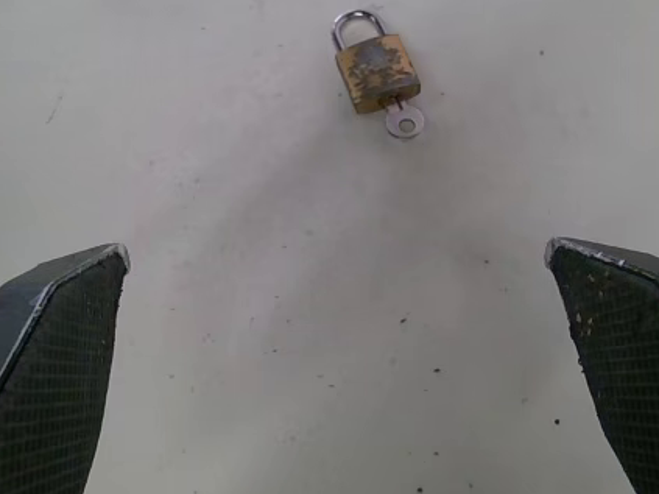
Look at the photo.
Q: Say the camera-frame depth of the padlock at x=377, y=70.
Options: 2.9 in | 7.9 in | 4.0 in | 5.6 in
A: 7.9 in
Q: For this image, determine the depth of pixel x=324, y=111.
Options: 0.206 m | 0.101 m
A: 0.206 m
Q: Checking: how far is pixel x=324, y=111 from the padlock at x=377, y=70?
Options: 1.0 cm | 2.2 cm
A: 2.2 cm
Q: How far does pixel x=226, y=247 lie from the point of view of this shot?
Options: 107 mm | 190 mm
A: 190 mm
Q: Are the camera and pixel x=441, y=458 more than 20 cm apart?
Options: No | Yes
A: No
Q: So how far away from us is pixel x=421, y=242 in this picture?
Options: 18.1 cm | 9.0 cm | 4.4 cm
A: 18.1 cm
